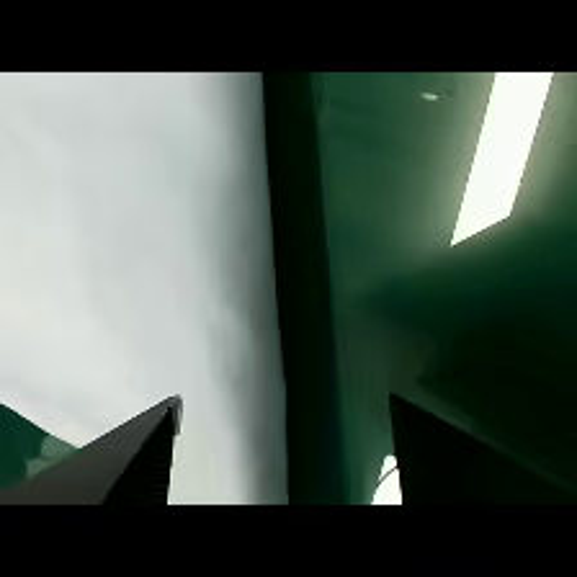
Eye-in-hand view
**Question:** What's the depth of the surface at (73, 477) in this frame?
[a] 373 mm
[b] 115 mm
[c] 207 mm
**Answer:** b

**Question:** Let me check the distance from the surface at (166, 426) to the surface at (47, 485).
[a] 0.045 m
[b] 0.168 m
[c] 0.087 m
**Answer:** a

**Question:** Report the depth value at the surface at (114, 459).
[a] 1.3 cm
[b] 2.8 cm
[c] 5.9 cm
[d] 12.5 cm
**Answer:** d

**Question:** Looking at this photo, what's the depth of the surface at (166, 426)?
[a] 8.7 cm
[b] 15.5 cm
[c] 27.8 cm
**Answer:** b

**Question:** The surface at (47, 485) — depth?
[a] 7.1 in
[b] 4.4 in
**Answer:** b

